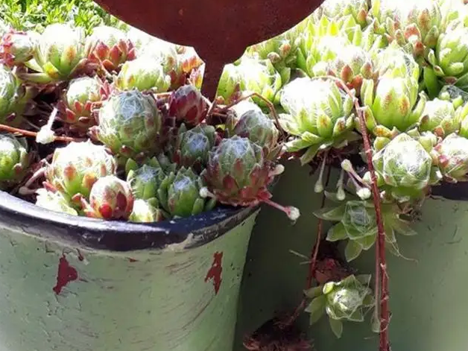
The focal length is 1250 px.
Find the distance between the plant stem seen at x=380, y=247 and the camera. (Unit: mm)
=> 541
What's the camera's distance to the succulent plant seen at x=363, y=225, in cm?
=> 54.7
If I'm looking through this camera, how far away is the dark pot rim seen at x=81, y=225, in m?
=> 0.498
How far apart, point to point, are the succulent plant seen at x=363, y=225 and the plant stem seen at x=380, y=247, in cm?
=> 1.3
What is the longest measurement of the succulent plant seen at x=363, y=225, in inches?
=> 1.7
